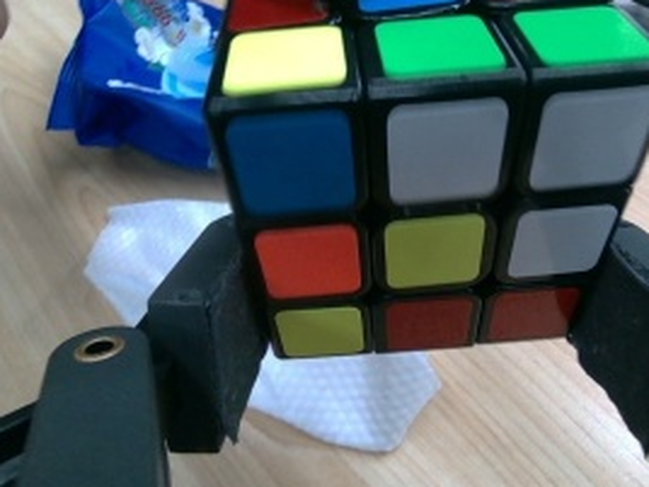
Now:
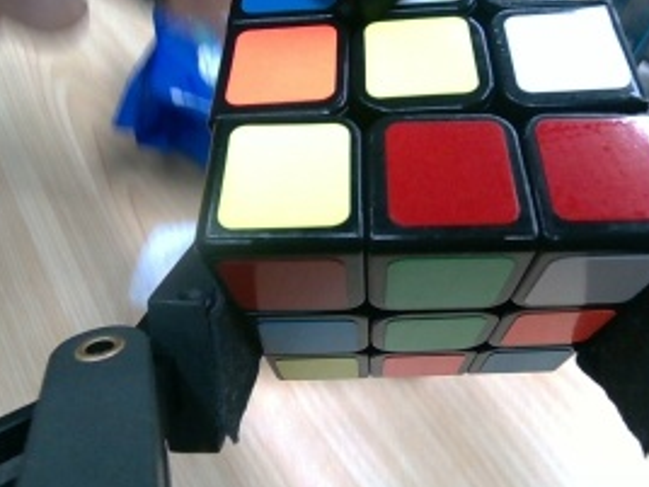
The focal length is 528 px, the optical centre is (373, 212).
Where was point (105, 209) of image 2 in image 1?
[54, 218]
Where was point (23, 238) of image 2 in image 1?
out of view
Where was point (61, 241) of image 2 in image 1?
[7, 259]
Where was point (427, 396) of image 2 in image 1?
[427, 371]
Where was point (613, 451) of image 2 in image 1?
hidden
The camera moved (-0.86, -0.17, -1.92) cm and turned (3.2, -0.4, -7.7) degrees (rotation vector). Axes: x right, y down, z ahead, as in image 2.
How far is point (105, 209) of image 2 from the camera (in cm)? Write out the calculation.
In image 1: (54, 218)
Lens distortion: small
Corrected for the turn = (54, 218) rotated by (-3.2, 0.4, 7.7) degrees = (59, 205)
Parallax in x = 59 - 105 = -46 px
Pixels from centre = 59 - 373 = -314 px
Depth = (focal length × move right - pixels from centre × move ahead) / parallax = (528 × (-0.86) - (-314) × (-1.92)) / (-46) = (-454.08 - 602.88) / (-46) = -1056.96 / (-46) = 23.0 cm
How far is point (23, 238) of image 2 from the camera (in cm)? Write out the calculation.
In image 1: out of view, so can't triangulate
Estimated depth ≈ 20.5 cm
